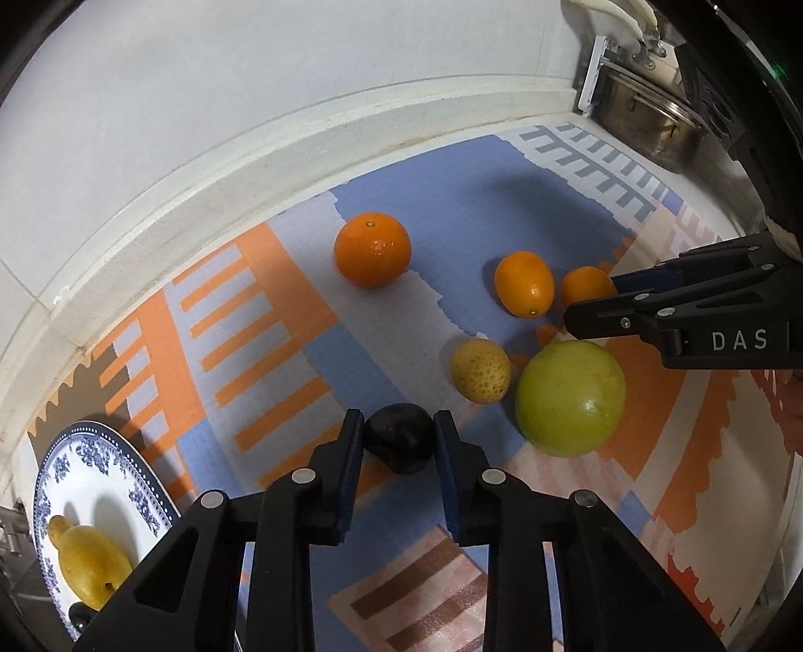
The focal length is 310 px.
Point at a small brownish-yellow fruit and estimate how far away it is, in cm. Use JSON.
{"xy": [481, 365], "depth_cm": 11.9}
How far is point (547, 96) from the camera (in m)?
0.294
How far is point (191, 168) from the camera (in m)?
0.153
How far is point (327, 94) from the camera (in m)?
0.177
